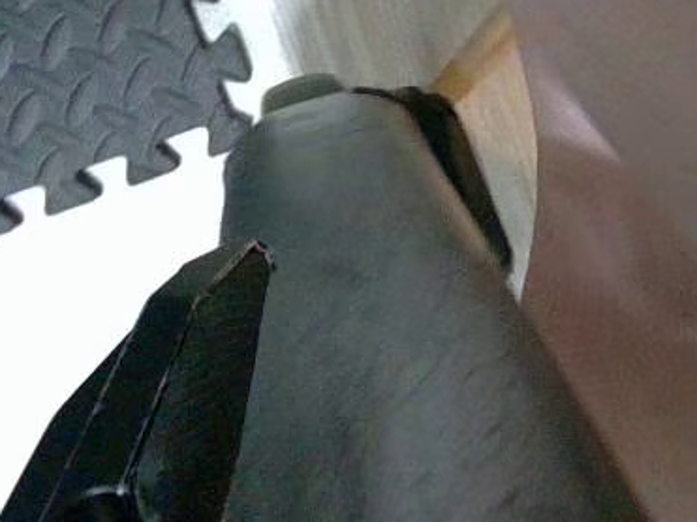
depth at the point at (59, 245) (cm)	60.7
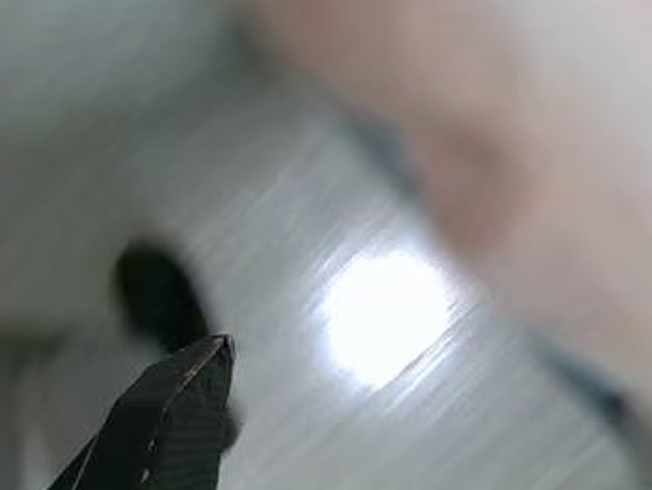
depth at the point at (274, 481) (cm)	64.7
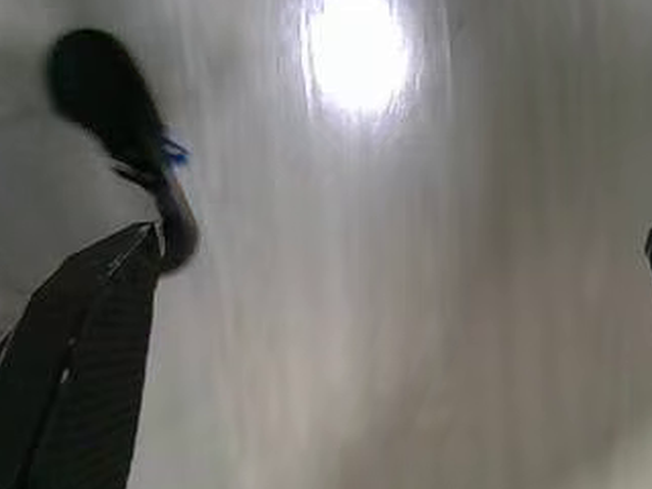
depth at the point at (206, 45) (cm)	57.9
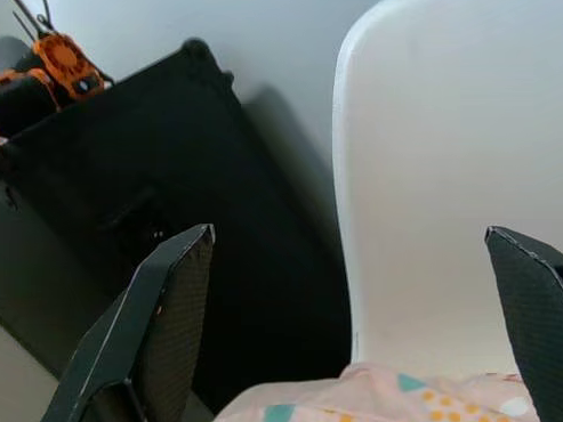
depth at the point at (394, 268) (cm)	42.5
